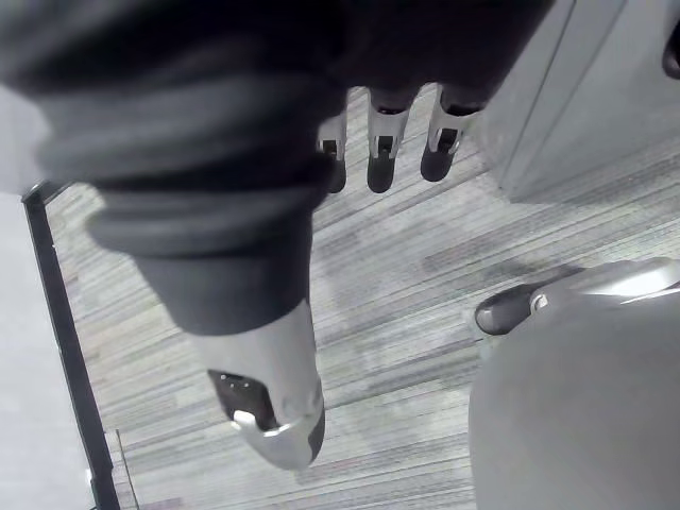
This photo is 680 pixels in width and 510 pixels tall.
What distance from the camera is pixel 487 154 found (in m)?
0.550

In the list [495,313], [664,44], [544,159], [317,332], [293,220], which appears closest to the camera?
[293,220]

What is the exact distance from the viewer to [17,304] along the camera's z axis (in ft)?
2.754

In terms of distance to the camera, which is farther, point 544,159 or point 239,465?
point 239,465

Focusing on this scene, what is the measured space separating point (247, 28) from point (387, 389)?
65.0 cm

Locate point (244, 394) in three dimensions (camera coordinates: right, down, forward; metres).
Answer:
(-0.019, 0.028, 0.070)

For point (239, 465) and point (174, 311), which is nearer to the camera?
point (174, 311)

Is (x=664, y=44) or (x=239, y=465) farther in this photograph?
(x=239, y=465)

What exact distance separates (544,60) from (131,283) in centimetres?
98.5

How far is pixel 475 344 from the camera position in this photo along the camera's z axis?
571mm

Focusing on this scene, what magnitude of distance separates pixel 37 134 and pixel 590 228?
1124 mm

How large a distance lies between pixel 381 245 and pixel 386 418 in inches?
13.15

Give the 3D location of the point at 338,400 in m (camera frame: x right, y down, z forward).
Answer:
(0.013, 0.273, 0.655)

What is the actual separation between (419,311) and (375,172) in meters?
0.478

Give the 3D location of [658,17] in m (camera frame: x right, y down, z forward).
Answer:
(0.208, -0.158, 0.195)

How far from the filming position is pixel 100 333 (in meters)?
0.919

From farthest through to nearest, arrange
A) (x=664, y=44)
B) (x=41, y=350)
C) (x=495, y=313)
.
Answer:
(x=41, y=350) → (x=495, y=313) → (x=664, y=44)

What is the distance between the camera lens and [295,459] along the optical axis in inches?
3.31

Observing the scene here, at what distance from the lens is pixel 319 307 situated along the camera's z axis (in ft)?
2.255

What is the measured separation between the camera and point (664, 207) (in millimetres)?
500

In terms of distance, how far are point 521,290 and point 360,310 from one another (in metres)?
0.290

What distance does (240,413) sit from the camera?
0.073m

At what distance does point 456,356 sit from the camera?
58.0cm
